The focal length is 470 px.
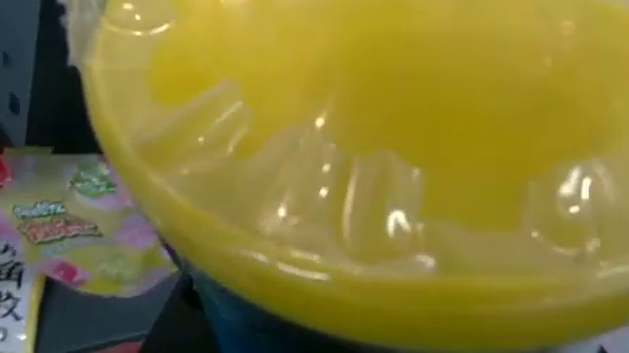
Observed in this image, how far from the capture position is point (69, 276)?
1.595 feet

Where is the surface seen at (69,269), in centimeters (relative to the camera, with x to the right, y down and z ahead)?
(-25.3, 9.6, 47.9)

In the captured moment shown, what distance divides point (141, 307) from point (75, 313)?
76mm

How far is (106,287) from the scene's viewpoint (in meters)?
0.51

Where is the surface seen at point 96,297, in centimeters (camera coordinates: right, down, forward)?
(-25.1, 14.0, 53.5)

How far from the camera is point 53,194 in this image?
0.41 metres

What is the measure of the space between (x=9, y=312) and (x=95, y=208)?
8.31 inches

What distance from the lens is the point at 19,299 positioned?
0.52 m

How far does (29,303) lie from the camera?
0.52 meters

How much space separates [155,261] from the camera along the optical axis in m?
0.50

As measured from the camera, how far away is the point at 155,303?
531 mm

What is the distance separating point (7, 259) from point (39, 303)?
6.5cm

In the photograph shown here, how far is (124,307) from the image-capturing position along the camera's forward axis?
1.738 feet

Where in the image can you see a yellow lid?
(412,144)
